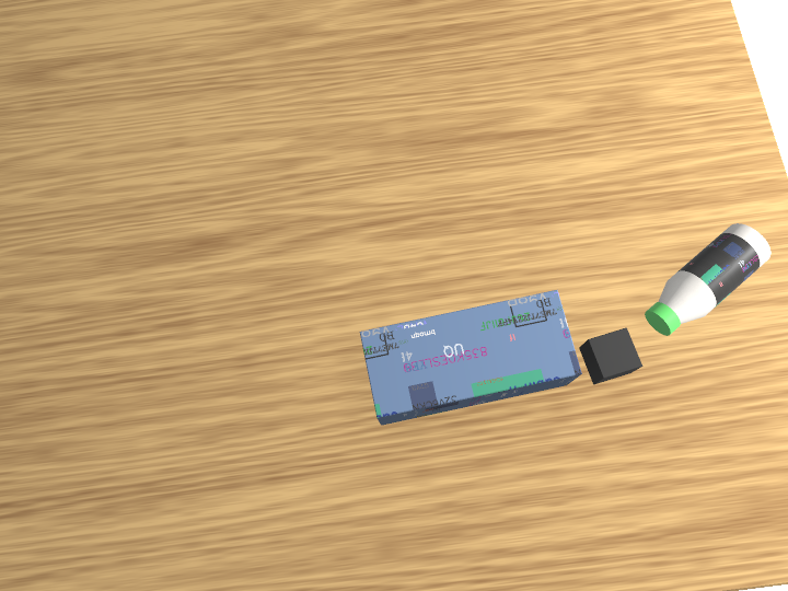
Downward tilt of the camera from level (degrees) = 73 deg
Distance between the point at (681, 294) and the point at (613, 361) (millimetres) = 90 mm
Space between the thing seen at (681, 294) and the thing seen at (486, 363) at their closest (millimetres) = 86 mm
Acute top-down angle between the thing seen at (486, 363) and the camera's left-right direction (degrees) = 12 deg
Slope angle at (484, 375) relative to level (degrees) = 0 deg
